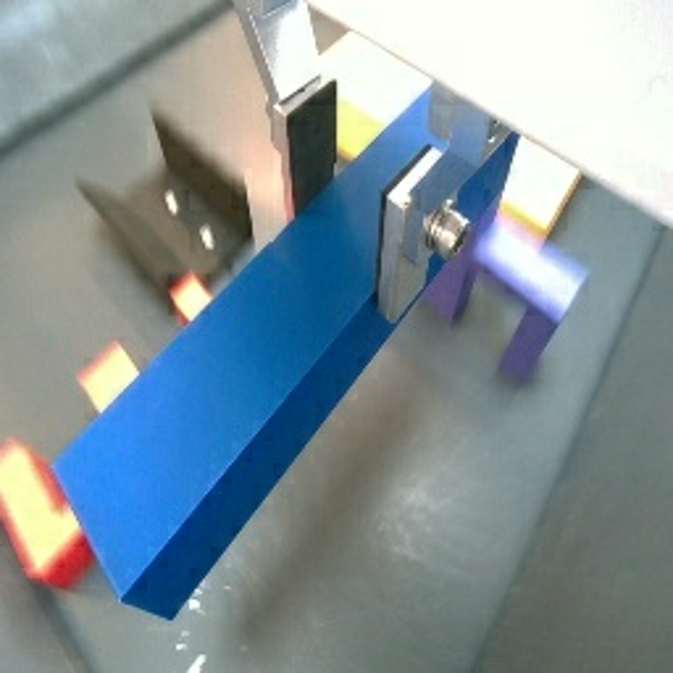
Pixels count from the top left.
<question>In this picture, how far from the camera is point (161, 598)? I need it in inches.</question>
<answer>roughly 4.2in</answer>
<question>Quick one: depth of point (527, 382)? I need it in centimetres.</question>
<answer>roughly 30.2cm</answer>
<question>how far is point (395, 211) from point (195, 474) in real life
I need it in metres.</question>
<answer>roughly 0.073m</answer>
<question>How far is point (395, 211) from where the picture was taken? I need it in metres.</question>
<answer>roughly 0.107m</answer>
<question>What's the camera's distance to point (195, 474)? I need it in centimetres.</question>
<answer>roughly 10.7cm</answer>
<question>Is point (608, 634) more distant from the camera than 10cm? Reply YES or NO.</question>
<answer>YES</answer>
